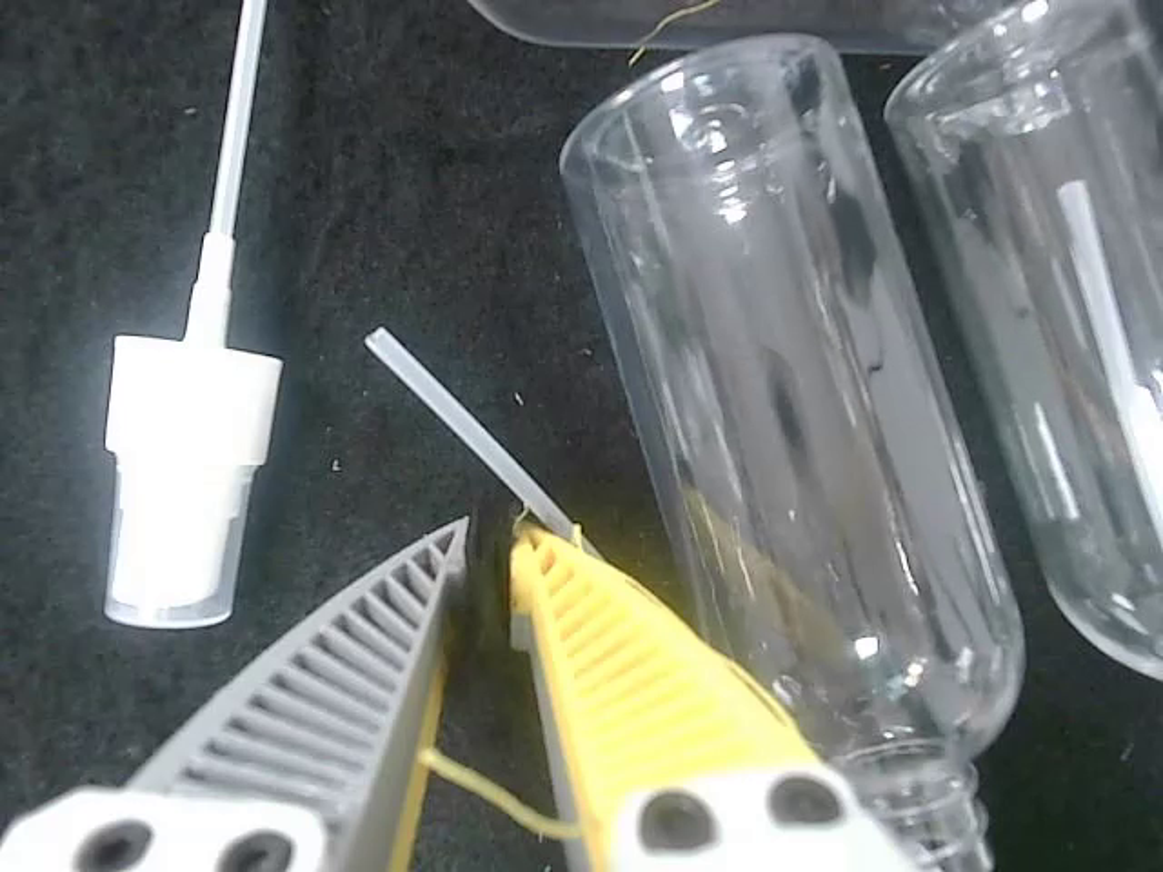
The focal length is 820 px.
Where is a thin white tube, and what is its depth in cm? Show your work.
Position in the image: (446, 418)
Edge pixels: (372, 334), (572, 533)
Size in pixels = sqrt((572 - 372)^2 + (533 - 334)^2) = 282 px
Physical size: about 4.9 cm
Depth = focal length * physical size / size in pixels = 820 * 4.9 / 282 = 14.2 cm
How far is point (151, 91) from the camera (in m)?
0.15
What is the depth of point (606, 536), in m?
0.14
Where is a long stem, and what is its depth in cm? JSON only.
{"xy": [235, 146], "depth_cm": 14.9}
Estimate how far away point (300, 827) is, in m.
0.07
